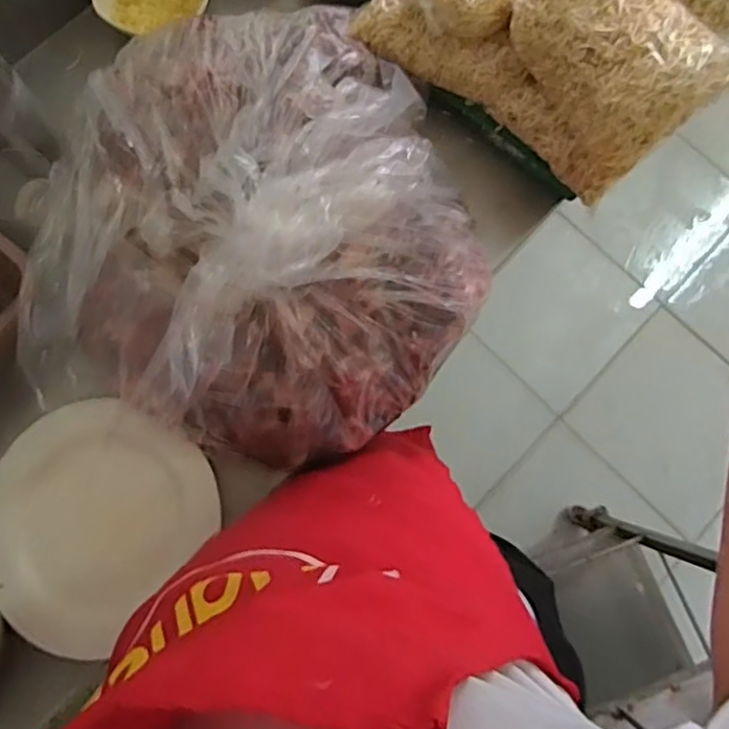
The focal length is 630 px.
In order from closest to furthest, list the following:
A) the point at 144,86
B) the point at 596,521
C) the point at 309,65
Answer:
the point at 144,86
the point at 309,65
the point at 596,521

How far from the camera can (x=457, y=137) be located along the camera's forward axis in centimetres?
75.2

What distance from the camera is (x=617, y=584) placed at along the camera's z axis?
134.0 centimetres

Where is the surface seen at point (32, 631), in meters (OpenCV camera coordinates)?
(-0.336, 0.259, 0.648)

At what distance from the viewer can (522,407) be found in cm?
157.0

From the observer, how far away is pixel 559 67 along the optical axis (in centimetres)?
59.6

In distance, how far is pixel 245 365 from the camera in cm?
61.3

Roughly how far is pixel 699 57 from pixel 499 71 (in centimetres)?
18.2

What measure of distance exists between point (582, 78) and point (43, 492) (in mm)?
677

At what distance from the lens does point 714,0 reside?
607mm

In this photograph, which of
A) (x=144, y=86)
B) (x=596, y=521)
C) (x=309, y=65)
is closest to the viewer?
(x=144, y=86)

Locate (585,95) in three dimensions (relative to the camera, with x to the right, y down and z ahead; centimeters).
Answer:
(20.9, -26.3, 59.7)

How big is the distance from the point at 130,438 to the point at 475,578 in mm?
335

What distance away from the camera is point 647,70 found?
0.573 meters

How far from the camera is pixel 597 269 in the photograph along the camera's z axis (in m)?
1.698

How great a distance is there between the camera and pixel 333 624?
29.0cm

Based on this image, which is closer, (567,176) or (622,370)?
(567,176)

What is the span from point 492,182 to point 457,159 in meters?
0.050

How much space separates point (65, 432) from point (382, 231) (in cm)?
38.9

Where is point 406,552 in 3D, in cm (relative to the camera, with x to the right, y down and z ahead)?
(2.3, 11.6, 43.9)

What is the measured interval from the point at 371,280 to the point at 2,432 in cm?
45.9

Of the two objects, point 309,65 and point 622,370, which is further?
point 622,370
